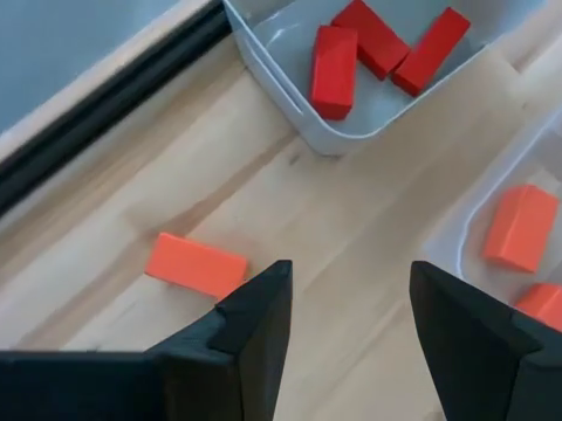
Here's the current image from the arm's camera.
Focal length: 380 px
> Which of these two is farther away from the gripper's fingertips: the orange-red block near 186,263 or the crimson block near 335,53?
crimson block
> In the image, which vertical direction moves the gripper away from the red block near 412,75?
down
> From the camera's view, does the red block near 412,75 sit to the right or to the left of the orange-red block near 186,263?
right
